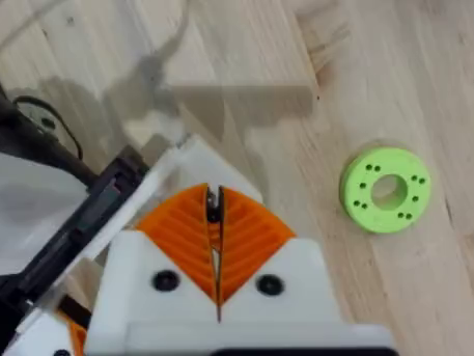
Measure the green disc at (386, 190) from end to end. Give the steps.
Real size ≈ 9.0 cm
Edge pixels: (340, 190), (429, 190)
Size in the image = 429 - 340 = 89 px
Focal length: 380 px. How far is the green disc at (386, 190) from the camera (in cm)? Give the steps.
Distance from the camera = focal length · real size / size in the image = 380 · 9.0 / 89 = 38.4 cm
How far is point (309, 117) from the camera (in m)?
0.384
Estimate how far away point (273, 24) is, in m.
0.364
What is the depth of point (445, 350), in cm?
44.8
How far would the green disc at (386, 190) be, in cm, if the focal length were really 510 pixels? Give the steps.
Distance from the camera = focal length · real size / size in the image = 510 · 9.0 / 89 = 51.6 cm
